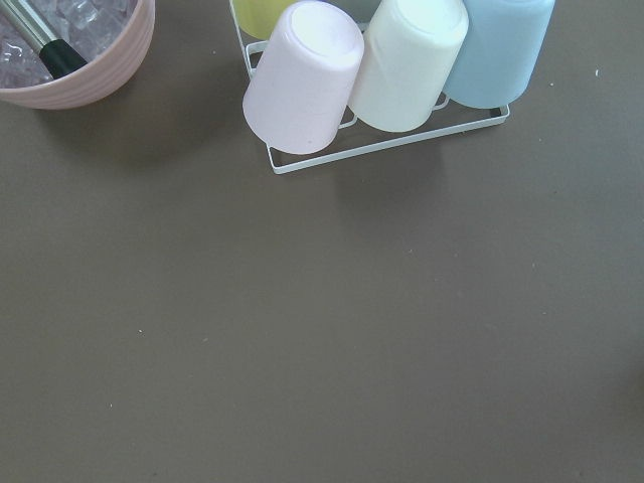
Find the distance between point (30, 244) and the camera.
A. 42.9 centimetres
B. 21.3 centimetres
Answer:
A
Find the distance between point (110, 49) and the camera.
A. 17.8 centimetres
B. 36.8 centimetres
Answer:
B
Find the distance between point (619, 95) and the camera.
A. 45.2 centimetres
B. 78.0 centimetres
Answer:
A
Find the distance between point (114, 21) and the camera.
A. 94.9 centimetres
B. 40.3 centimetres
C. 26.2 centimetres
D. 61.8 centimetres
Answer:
B
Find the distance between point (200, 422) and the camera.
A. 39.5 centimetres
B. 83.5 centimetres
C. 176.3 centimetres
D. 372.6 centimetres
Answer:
A
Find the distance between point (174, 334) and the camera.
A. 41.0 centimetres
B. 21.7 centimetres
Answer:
A
